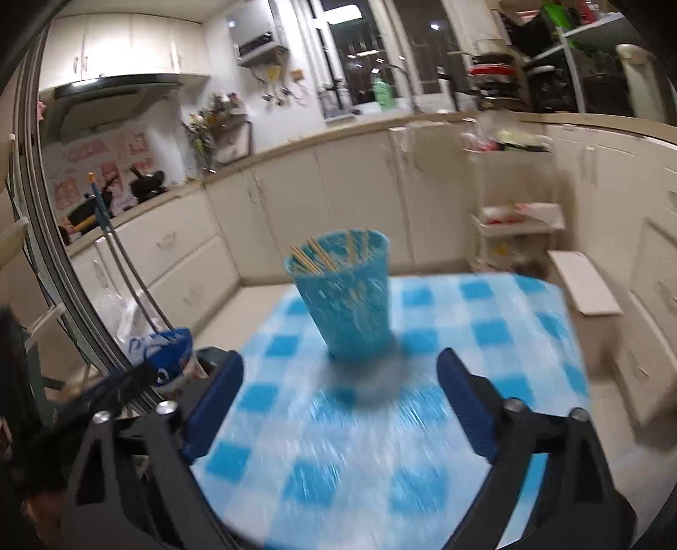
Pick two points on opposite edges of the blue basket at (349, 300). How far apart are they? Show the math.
Physical span ≈ 18.9 cm
Opposite edges: (336, 231), (340, 359)
Span in the image = √((340 - 336)² + (359 - 231)²) = 128 px
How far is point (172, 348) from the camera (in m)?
0.653
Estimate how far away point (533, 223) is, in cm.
78.9
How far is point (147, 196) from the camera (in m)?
1.189
